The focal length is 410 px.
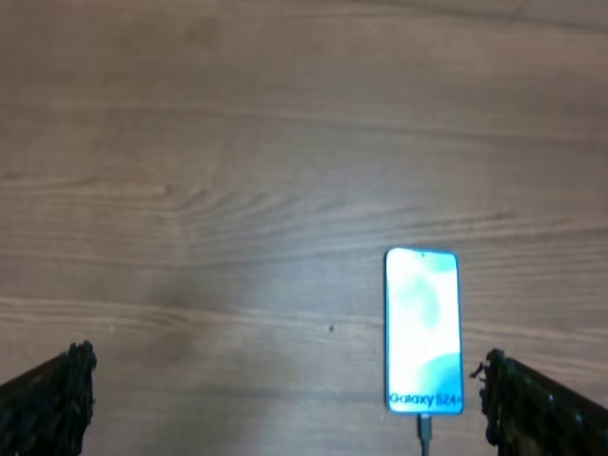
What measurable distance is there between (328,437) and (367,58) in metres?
0.410

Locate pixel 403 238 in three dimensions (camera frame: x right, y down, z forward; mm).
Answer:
(104, 11, 437)

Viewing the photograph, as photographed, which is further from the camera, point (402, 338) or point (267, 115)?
point (267, 115)

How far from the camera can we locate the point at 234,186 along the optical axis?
16.90 inches

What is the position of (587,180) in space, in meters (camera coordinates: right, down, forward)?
(0.325, -0.055, 0.478)

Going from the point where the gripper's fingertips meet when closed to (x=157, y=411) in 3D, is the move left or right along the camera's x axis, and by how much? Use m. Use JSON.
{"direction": "left", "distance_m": 0.131}

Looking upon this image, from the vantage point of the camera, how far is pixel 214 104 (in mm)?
449

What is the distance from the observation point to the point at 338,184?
0.443 metres

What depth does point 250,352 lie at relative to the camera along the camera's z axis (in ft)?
1.288

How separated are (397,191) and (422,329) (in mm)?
146

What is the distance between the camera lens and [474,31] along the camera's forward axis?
20.08 inches

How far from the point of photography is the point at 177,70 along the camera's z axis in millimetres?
454

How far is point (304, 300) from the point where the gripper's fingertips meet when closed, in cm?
31.7

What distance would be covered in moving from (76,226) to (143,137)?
114mm

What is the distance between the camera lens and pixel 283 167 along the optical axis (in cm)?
44.0

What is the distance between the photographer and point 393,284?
0.417 m

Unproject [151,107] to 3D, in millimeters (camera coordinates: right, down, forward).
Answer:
(-165, -131, 440)

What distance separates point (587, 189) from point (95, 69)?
1.865 feet

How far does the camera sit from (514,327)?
0.428m

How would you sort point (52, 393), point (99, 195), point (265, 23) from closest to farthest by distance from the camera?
1. point (52, 393)
2. point (99, 195)
3. point (265, 23)

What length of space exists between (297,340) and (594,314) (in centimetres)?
31.8

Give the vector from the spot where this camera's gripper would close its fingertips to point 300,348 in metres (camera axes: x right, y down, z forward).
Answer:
(0.000, 0.083, 0.304)

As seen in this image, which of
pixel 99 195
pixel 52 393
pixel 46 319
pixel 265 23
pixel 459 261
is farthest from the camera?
pixel 265 23

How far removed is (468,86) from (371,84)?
0.383 ft

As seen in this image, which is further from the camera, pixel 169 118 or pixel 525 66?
pixel 525 66

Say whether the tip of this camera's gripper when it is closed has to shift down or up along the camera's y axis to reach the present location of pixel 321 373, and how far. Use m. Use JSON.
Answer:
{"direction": "down", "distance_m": 0.106}
